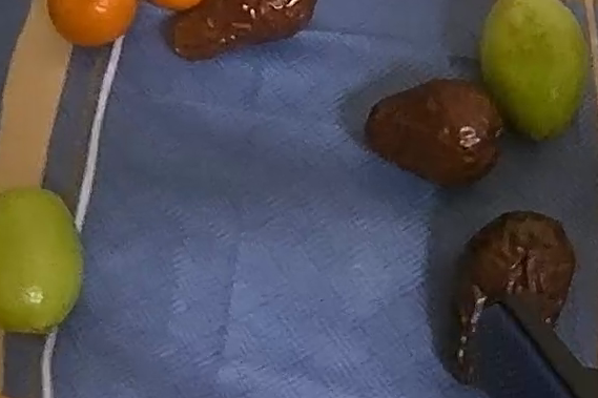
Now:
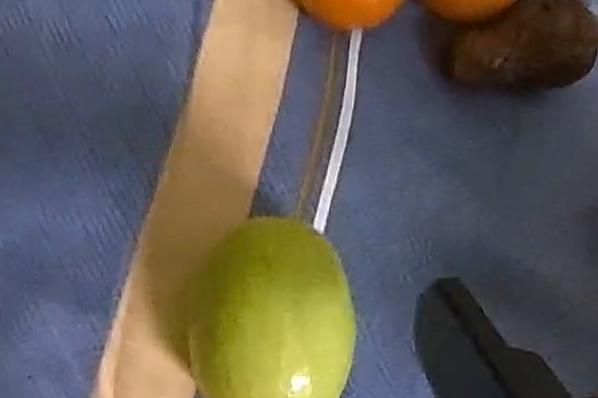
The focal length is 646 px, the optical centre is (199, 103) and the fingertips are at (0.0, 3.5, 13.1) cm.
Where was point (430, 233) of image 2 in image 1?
[177, 183]
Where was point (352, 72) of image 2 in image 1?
[109, 76]
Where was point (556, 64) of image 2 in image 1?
[259, 21]
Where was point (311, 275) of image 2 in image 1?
[30, 220]
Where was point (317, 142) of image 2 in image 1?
[85, 133]
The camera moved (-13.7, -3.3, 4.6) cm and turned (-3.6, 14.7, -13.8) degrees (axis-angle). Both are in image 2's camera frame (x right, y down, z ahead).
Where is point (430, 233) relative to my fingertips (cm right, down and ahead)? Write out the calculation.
Match in image 1: (177, 183)
Lens distortion: noticeable, but triangulation still works here
Without the rotation = (177, 183) rotated by (3.6, -14.7, 13.8) degrees = (-7, 117)
Shift in x = -7 - 430 = -437 px
Pixels from centre = -7 - 199 = -206 px
Depth = (focal length · move right - pixels from centre · move ahead) / shift = (646 · (-13.7) - (-206) · 4.6) / (-437) = (-8850.2 - (-947.6)) / (-437) = -7902.6 / (-437) = 18.1 cm
Right of the camera ≈ 6.9 cm
Down from the camera ≈ 3.9 cm
Offset = (right, down, depth) - fingertips = (6.9, 3.9, 18.1) - (0.0, 3.5, 13.1) = (6.9, 0.4, 5.0) cm
Would the fingertips close on that exact spot? no
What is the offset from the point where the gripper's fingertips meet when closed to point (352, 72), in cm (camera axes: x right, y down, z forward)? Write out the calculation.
Match in image 1: (109, 76)
Lens distortion: small
Without the rotation = (109, 76) rotated by (3.6, -14.7, 13.8) degrees = (-55, -11)
Shift in x = -55 - 352 = -407 px
Pixels from centre = -55 - 199 = -254 px
Depth = (focal length · move right - pixels from centre · move ahead) / shift = (646 · (-13.7) - (-254) · 4.6) / (-407) = (-8850.2 - (-1168.4)) / (-407) = -7681.8 / (-407) = 18.9 cm
Right of the camera = (x - centre x) · depth / focal length = (352 - 199) · 18.9 / 646 = 4.5 cm
Down from the camera = (y - centre y) · depth / focal length = (72 - 103) · 18.9 / 646 = -0.9 cm
Offset = (right, down, depth) - fingertips = (4.5, -0.9, 18.9) - (0.0, 3.5, 13.1) = (4.5, -4.4, 5.8) cm
Would the fingertips close on that exact spot? no
